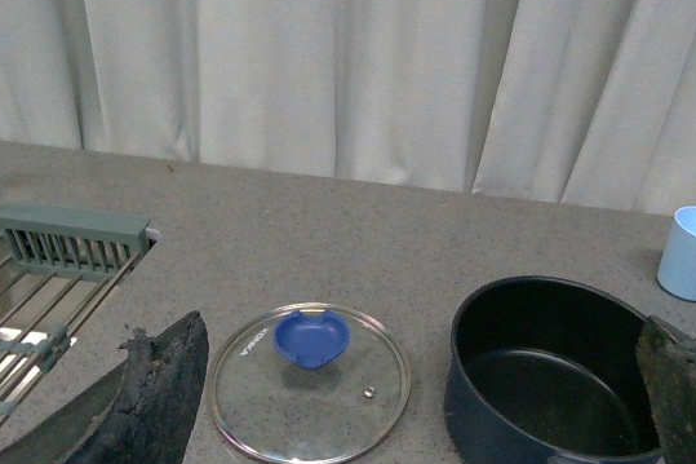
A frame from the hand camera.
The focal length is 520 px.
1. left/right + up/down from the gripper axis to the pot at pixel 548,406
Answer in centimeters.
Move the gripper 13.7 cm to the right and 26.6 cm down.
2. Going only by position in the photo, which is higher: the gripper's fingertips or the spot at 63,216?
The spot at 63,216 is higher in the photo.
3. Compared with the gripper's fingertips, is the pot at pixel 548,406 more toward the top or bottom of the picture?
The pot at pixel 548,406 is closer to the bottom edge than the gripper's fingertips.
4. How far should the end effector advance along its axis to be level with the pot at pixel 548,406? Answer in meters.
About 0.218 m.
